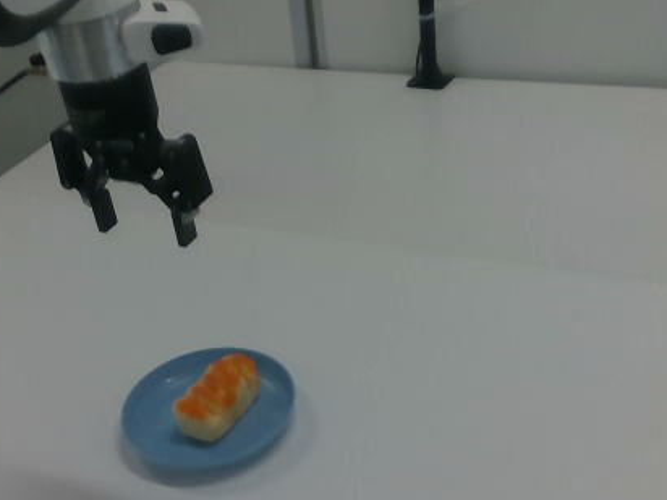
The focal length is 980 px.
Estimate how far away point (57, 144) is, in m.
0.876
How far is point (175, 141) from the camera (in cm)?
82.1
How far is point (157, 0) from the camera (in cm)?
81.5
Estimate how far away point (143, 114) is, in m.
0.813
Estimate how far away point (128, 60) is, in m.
0.779
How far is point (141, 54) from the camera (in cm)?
78.0
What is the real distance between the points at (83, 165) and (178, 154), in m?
0.136
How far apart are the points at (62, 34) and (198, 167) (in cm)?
15.6
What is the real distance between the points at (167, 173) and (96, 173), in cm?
6.6
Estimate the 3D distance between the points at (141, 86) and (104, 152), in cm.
7.6
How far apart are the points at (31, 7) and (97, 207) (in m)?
0.256
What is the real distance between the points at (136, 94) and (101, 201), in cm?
13.9
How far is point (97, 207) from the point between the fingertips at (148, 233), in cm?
5.2
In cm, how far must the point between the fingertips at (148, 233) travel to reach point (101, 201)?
5.3
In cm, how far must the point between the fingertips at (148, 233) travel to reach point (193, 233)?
5.7
